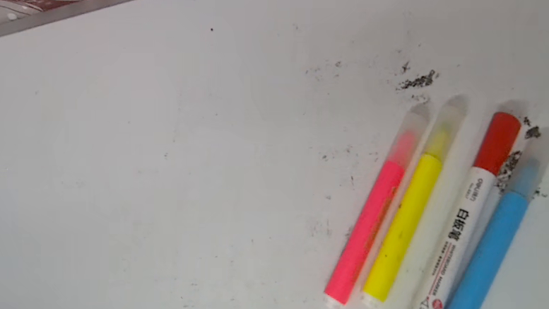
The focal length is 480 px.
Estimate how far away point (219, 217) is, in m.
0.369
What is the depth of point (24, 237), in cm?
43.5
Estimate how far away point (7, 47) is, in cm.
55.0
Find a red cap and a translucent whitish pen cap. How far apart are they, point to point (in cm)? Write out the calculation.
Red cap: at (500, 136), depth ≈ 30.2 cm
Translucent whitish pen cap: at (453, 112), depth ≈ 32.8 cm
Gap across the image ≈ 2.5 cm
Depth gap = 32.8 - 30.2 = 2.6 cm
Straight-line distance = √(gap across the image² + depth gap²) = √(2.5² + 2.6²) = 3.6 cm
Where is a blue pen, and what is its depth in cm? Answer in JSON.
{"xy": [467, 298], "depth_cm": 27.7}
